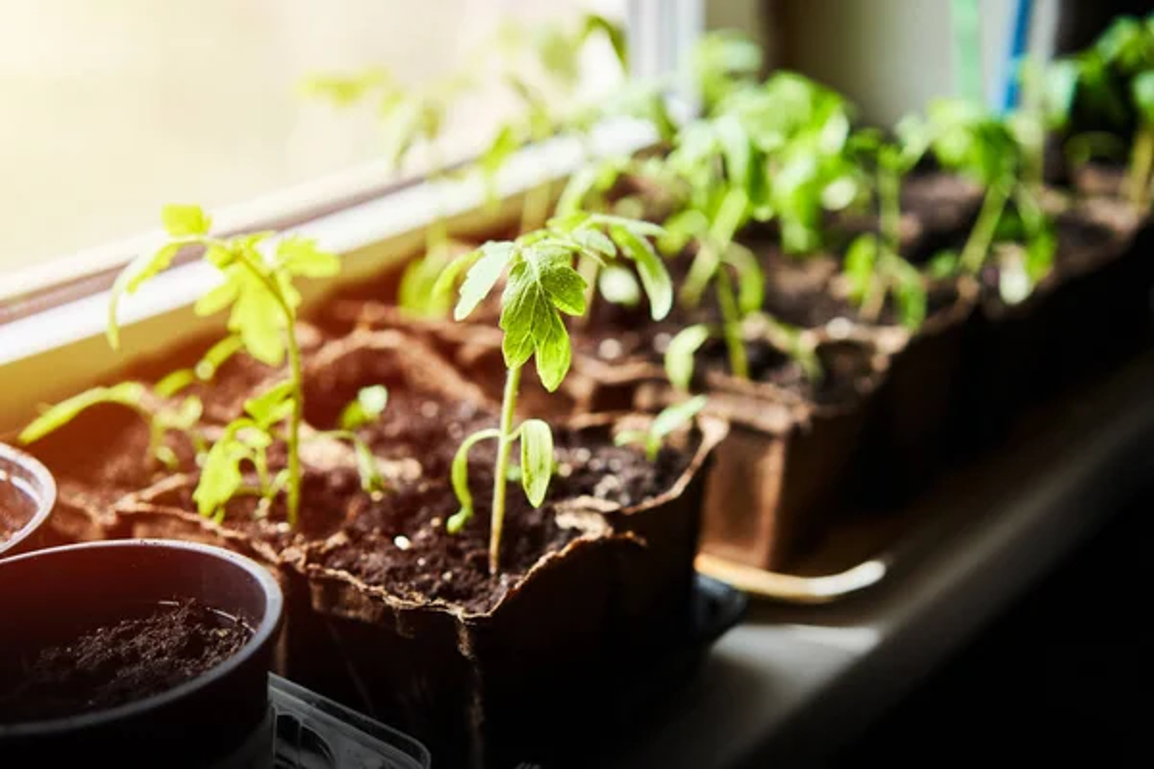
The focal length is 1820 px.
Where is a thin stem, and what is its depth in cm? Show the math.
Position in the image: (295, 383)
Edge pixels: (245, 252), (295, 527)
Apparent span = √((295 − 245)² + (527 − 252)²) = 280 px
Real span ≈ 7.8 cm
Depth = focal length × real span ÷ apparent span = 1820 × 7.8 ÷ 280 = 50.7 cm
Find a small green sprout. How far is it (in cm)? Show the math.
Position in the image: (537, 333)
Edge pixels: (491, 571), (583, 214)
Apparent span = √((583 − 491)² + (571 − 214)²) = 369 px
Real span ≈ 8.9 cm
Depth = focal length × real span ÷ apparent span = 1820 × 8.9 ÷ 369 = 43.9 cm
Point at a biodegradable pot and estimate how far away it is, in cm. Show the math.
Position in the image: (777, 458)
Edge pixels: (716, 554), (852, 341)
Apparent span = √((852 − 716)² + (554 − 341)²) = 253 px
Real span ≈ 8.6 cm
Depth = focal length × real span ÷ apparent span = 1820 × 8.6 ÷ 253 = 61.9 cm
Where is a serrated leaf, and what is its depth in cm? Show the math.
Position in the image: (81, 404)
Edge pixels: (18, 437), (143, 385)
Apparent span = √((143 − 18)² + (437 − 385)²) = 135 px
Real span ≈ 3.9 cm
Depth = focal length × real span ÷ apparent span = 1820 × 3.9 ÷ 135 = 52.6 cm
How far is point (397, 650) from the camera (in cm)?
48.5
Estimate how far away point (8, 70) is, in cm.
57.5
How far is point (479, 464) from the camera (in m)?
0.570
